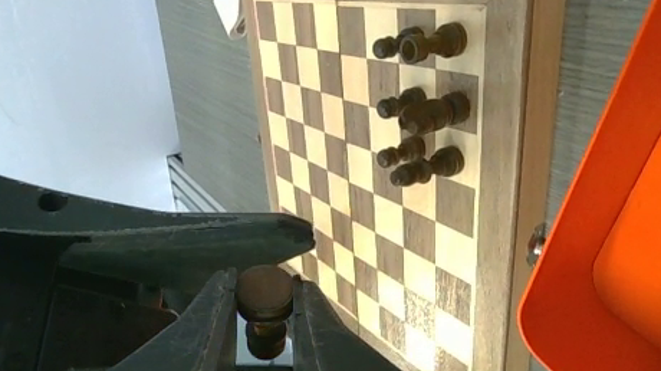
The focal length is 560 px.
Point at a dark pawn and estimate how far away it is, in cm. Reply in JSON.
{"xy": [449, 40], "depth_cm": 27.7}
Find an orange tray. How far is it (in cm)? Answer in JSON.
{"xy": [640, 246], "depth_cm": 25.2}
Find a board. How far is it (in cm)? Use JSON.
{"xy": [420, 265], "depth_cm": 36.6}
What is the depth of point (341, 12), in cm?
35.8
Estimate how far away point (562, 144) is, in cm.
27.6
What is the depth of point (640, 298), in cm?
26.0
